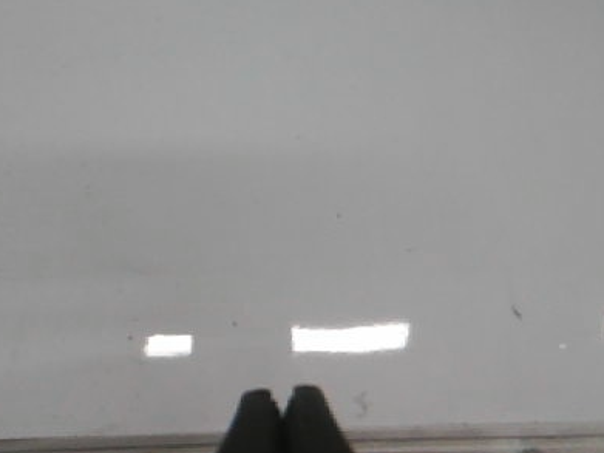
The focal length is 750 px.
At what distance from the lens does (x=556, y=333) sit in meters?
0.175

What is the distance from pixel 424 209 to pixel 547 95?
3.9 centimetres

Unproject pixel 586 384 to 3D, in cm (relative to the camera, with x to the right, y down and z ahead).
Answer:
(6.5, 3.6, 17.4)

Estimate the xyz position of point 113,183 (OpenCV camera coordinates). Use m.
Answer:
(-0.042, -0.010, 0.168)

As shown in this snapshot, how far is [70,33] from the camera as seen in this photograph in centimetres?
16.9

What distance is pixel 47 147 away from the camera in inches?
6.59

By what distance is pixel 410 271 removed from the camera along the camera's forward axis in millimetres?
173

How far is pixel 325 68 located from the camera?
17.4 cm

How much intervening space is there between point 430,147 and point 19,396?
4.21 inches

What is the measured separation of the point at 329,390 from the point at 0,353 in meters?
0.073

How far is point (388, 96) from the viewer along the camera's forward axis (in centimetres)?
17.5

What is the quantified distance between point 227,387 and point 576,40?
113 millimetres

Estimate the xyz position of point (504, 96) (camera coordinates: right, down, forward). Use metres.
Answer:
(0.047, -0.030, 0.177)

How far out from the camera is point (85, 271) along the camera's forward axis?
0.166 meters

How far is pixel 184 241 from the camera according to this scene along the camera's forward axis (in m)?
0.169

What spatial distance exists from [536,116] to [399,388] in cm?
7.0

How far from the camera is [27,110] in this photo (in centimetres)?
16.7

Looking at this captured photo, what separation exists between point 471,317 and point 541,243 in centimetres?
2.4
